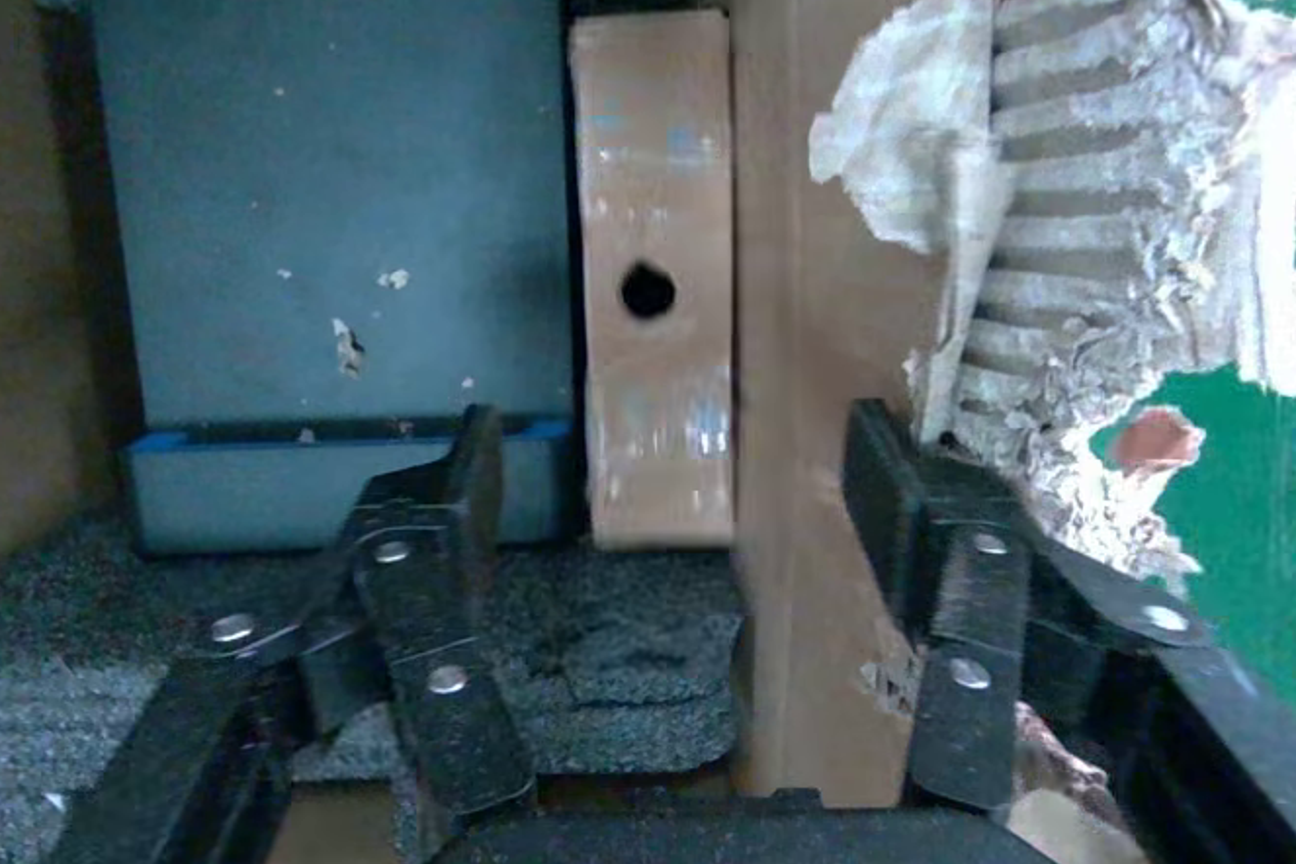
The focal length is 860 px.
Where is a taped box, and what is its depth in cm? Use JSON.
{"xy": [651, 59], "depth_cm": 22.6}
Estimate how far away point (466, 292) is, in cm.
26.9
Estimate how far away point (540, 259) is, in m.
0.269
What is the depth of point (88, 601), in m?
0.250
